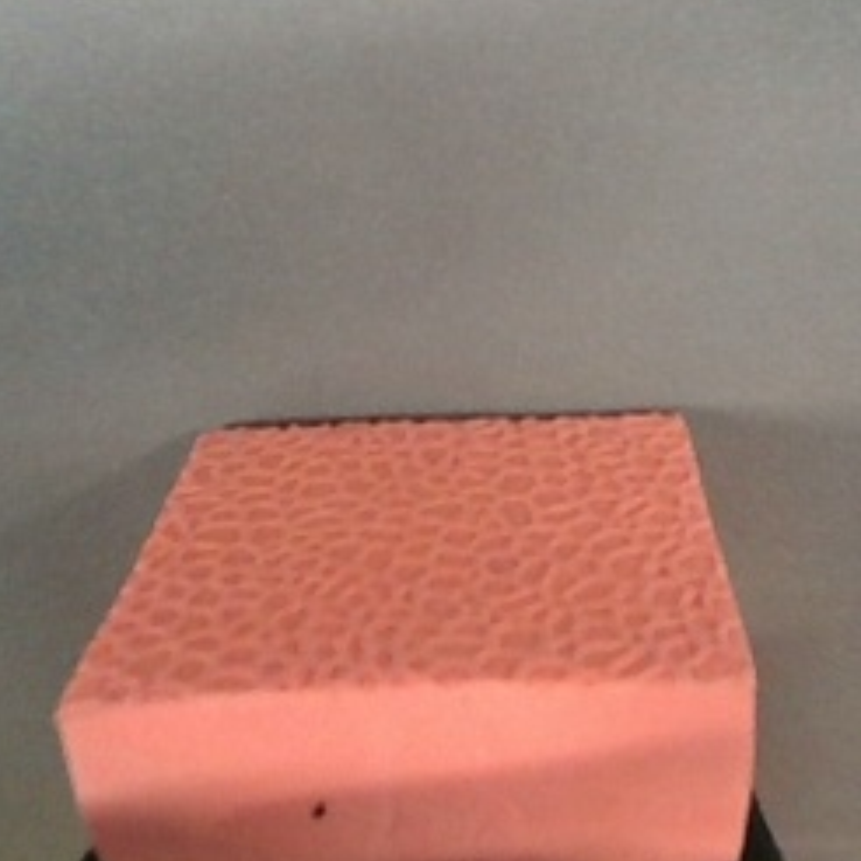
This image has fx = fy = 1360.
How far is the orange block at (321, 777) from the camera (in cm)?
11.7
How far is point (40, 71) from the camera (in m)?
0.158
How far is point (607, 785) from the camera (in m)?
0.116
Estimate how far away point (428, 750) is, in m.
0.114
